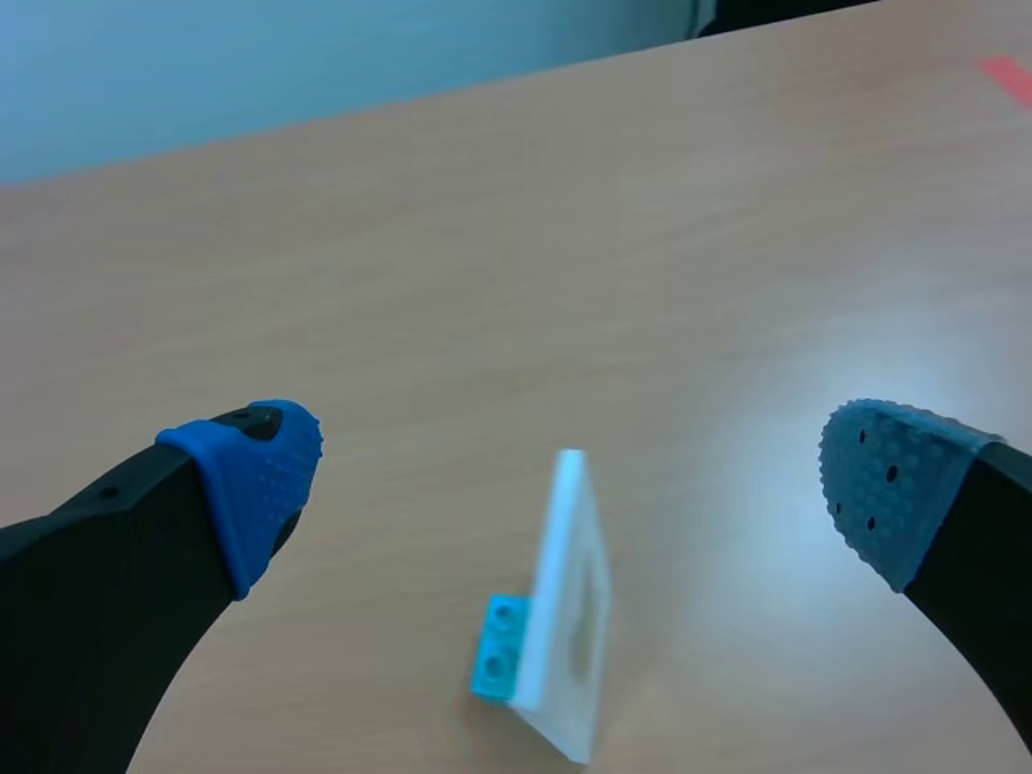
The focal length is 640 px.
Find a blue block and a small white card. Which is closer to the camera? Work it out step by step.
Blue block: at (502, 647), depth ≈ 19.4 cm
Small white card: at (568, 631), depth ≈ 14.8 cm
Comparison: 14.8 < 19.4
Closer to the camera: small white card
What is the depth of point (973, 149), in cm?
31.6
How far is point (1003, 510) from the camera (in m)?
0.075
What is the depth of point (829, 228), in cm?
30.1
